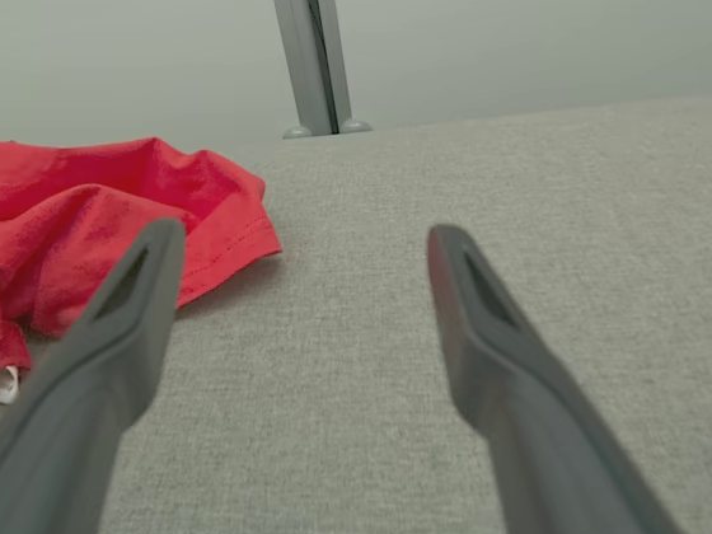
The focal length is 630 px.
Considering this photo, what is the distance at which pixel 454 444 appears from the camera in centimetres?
21.3

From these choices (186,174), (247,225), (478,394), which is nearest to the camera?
(478,394)

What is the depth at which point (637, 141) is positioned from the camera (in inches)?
14.28

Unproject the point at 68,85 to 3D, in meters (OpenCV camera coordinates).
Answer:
(-0.348, -0.219, 0.712)

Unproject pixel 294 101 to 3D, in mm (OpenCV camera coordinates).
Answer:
(-72, -194, 710)

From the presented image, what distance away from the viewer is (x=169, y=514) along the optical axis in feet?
0.673

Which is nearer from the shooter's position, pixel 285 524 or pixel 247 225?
pixel 285 524

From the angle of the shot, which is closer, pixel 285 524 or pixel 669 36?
pixel 285 524

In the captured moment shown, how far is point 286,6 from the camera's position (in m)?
0.646

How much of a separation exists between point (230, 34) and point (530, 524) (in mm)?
677

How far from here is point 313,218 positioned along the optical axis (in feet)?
1.086

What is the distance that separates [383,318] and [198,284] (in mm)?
82

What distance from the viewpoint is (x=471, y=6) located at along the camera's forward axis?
0.633m

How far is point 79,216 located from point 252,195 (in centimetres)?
7.7

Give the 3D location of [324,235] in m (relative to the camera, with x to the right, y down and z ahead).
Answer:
(-0.016, -0.016, 0.314)

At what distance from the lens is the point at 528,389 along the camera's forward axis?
0.079 metres

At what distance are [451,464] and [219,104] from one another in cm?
60.2

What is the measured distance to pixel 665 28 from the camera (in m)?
0.633

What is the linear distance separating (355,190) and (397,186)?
0.024 metres

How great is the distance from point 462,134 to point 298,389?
0.232m

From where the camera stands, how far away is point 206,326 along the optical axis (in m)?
0.270

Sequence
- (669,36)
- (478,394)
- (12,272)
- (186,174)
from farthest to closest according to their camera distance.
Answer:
(669,36) > (186,174) > (12,272) > (478,394)

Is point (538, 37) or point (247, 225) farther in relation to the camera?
point (538, 37)
